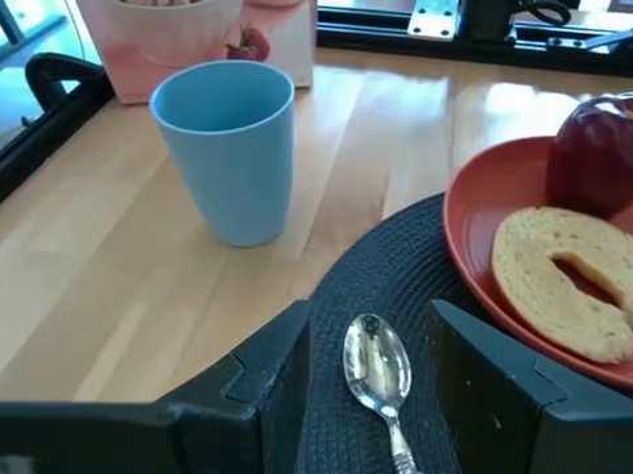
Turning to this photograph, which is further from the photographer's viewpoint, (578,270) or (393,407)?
(578,270)

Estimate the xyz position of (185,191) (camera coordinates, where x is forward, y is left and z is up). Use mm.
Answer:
(334, 102, 35)

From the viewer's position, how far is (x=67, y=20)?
2.634 meters

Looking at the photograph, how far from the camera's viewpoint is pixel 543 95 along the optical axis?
0.413m

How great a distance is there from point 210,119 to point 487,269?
0.198 metres

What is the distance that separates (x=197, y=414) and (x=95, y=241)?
300 mm

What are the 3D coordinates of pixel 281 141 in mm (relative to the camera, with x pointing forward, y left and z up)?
(241, 20, 54)

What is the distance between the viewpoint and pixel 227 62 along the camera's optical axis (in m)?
0.262

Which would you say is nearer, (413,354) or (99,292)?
(413,354)

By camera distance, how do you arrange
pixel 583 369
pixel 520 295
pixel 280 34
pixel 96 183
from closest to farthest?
pixel 583 369 < pixel 520 295 < pixel 96 183 < pixel 280 34

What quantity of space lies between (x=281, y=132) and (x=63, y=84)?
323 mm

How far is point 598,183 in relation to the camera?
0.251 meters

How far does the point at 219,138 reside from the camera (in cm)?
21.4

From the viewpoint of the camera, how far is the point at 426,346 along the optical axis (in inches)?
9.36

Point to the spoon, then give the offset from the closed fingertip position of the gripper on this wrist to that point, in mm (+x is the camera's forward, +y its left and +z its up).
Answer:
[377, 374], offset (102, -17, -49)

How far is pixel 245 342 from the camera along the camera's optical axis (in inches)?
3.12

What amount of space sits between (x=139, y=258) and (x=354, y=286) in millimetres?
146

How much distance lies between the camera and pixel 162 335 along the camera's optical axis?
251 mm
